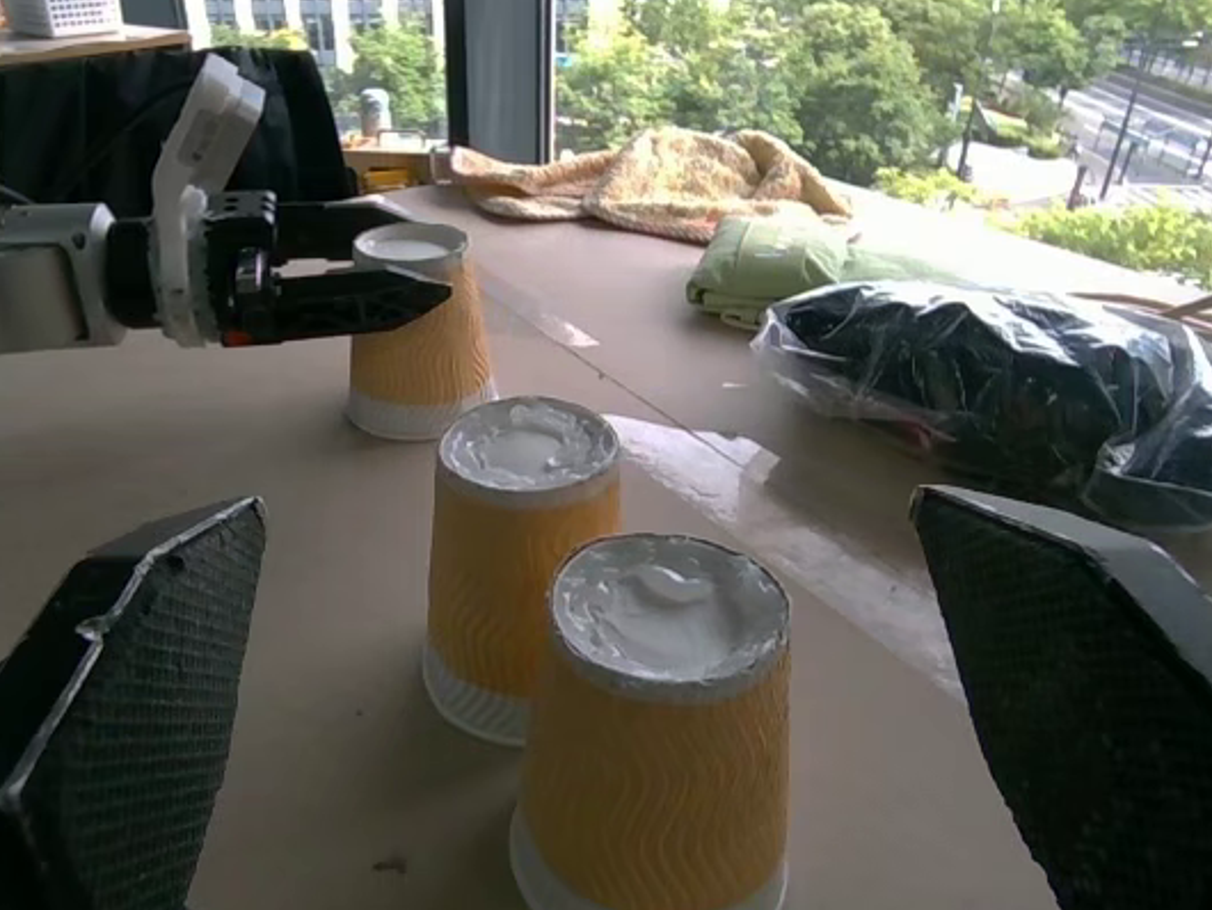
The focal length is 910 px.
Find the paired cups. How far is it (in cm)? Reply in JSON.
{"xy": [586, 698], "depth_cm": 19.1}
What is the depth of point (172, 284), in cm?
36.6
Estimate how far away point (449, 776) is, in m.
0.259
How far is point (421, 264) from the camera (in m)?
0.394
